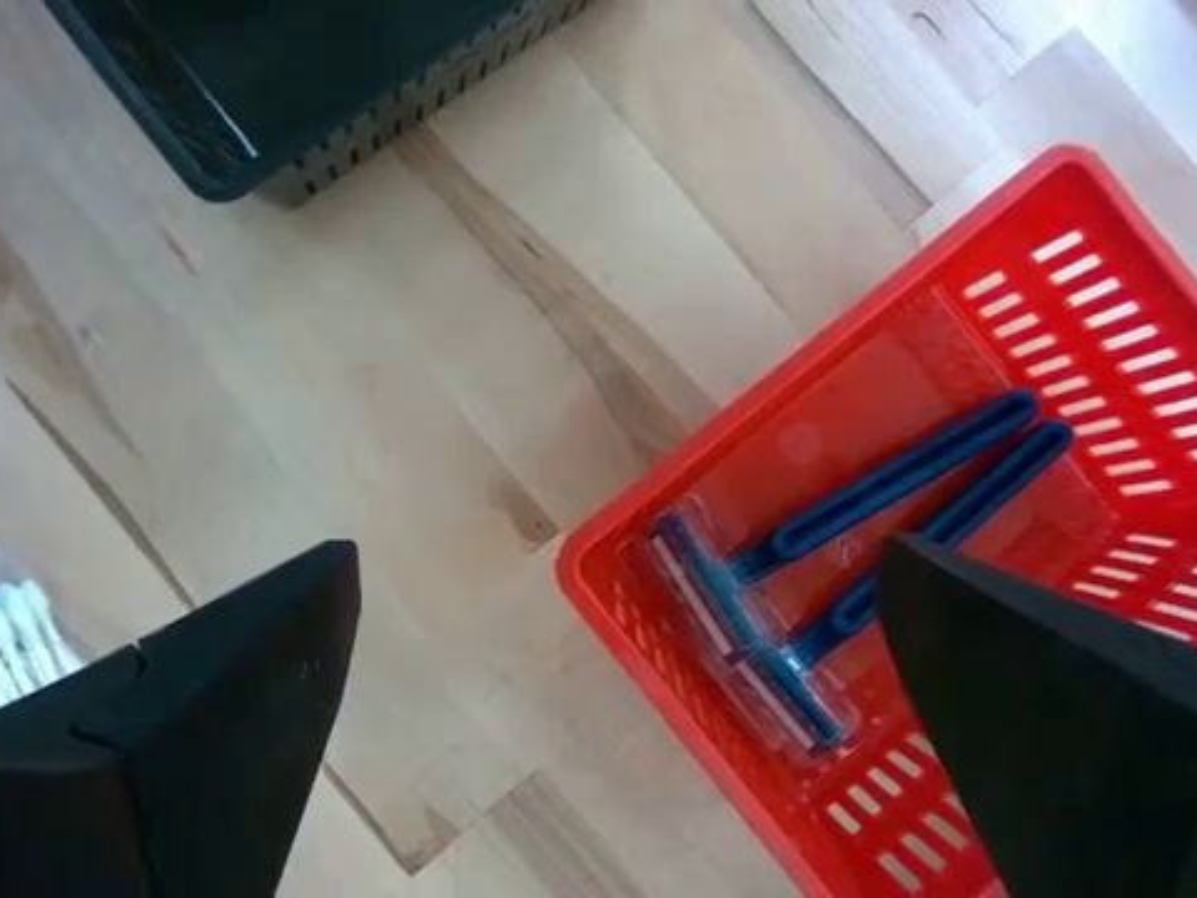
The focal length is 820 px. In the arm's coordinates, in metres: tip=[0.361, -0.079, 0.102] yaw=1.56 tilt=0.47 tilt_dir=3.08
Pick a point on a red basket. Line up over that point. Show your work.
Red basket: pixel (1163, 298)
Where the gripper would land: (603, 569)
Gap right in the picture ≈ 0.126 m
Gap up in the picture ≈ 0.061 m
Picture right, in the arm's axes = (cos(yaw), sin(yaw)) = (cos(1.56), sin(1.56)) = (0.011, 1.000)
Picture up, in the arm's axes = (-sin(yaw), cos(yaw)) = (-1.000, 0.011)
Move = gap right × picture right + gap up × picture up = 0.126 × (0.011, 1.000) + 0.061 × (-1.000, 0.011) = (-0.060, 0.127) m
Goal = tip + move = (0.361, -0.079) + (-0.060, 0.127) = (0.301, 0.048) m
Length of the move = √((-0.060)² + 0.127²) = 0.140 m
Lined up already (within 0.02 m)? 0.140 ≥ 0.02, so no
